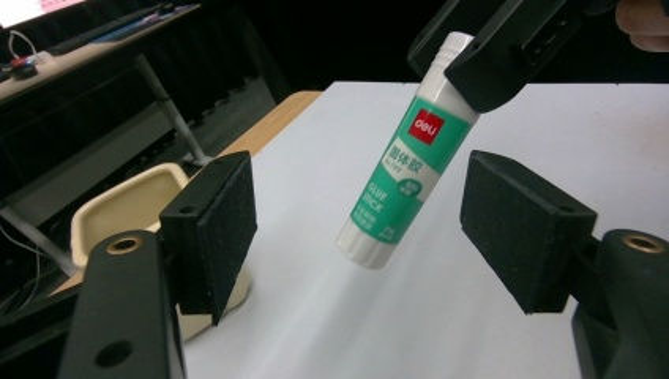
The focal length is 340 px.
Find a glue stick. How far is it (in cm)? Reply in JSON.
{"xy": [403, 163], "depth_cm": 13.1}
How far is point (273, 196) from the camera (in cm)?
38.5
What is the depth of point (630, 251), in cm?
6.5
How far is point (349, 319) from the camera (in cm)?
24.9
